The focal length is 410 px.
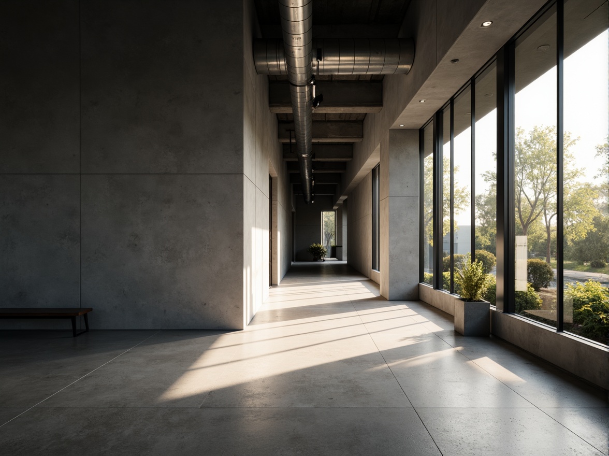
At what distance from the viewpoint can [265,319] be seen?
6527 millimetres

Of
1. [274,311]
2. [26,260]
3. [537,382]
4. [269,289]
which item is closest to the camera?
[537,382]

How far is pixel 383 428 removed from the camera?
2.69 m

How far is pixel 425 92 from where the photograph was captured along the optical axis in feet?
22.1

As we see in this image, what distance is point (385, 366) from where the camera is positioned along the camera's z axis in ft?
13.4

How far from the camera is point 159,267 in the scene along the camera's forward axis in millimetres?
5852

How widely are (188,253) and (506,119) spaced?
4622mm

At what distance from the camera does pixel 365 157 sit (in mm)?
11852

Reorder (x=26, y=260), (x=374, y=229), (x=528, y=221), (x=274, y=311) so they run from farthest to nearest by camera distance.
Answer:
(x=374, y=229)
(x=274, y=311)
(x=26, y=260)
(x=528, y=221)

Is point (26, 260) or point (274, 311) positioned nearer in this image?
point (26, 260)

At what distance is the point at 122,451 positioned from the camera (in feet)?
7.87

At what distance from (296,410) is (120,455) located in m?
1.20

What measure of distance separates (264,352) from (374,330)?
6.02ft

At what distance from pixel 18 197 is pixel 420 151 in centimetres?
742

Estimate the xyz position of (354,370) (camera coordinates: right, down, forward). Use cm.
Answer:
(48, 138, 395)

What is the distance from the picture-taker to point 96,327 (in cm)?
587

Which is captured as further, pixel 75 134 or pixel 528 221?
pixel 75 134

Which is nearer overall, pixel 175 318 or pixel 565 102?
pixel 565 102

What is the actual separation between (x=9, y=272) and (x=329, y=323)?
470 centimetres

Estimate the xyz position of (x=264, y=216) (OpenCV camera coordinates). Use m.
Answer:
(-0.85, -0.24, 8.75)

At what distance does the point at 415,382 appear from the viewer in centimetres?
359

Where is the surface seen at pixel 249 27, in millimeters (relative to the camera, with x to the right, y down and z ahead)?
(-860, -3121, 6363)

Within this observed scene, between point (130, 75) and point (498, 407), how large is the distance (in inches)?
236
